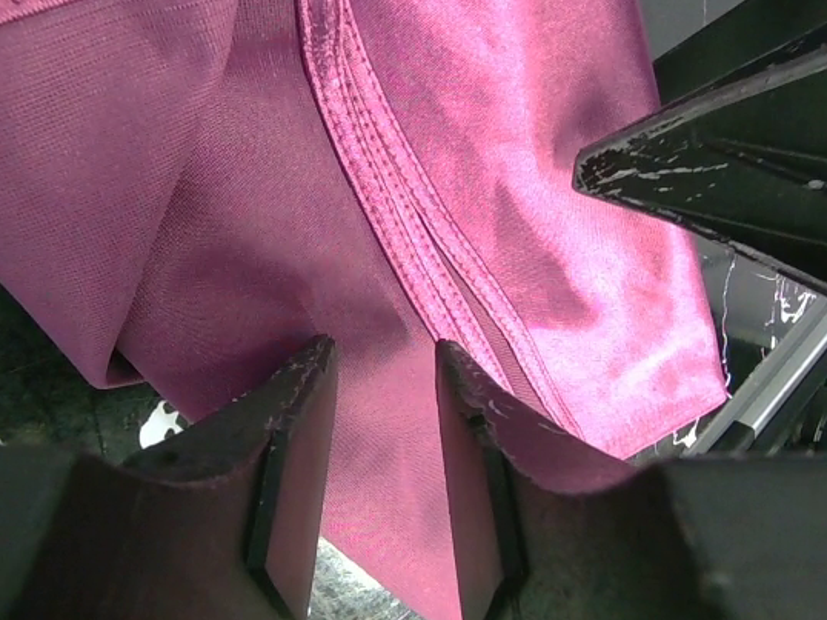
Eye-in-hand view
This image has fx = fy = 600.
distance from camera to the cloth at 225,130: 0.12 m
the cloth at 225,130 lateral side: Left
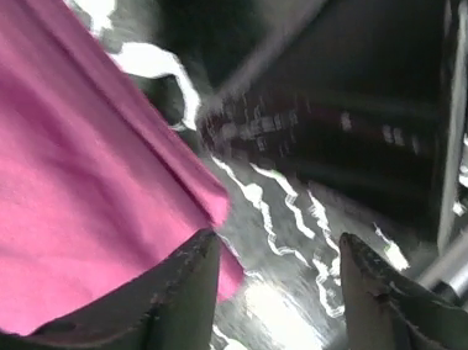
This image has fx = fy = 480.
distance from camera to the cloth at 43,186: 0.16 m
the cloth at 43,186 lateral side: Left
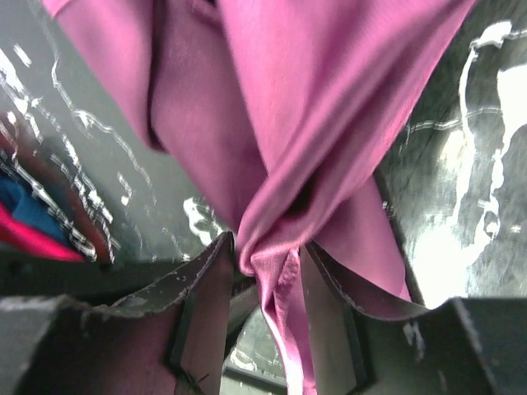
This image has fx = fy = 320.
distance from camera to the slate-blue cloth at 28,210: 0.26 m
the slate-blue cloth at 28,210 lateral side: Left
